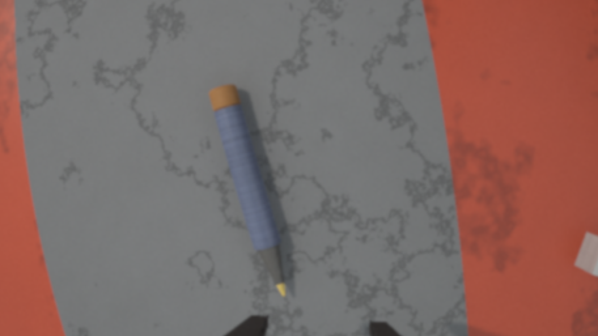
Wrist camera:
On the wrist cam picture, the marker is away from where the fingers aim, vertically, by 5.0 centimeters up.
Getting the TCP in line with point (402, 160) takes 4.2 centimeters to the right and 5.8 centimeters up.
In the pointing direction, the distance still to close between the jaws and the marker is 5.5 centimeters.
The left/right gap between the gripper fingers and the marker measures 3.6 centimeters to the left.
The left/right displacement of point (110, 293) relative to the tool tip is 12.3 centimeters to the left.
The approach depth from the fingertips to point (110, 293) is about 6.7 centimeters.
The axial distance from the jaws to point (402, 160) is 7.1 centimeters.
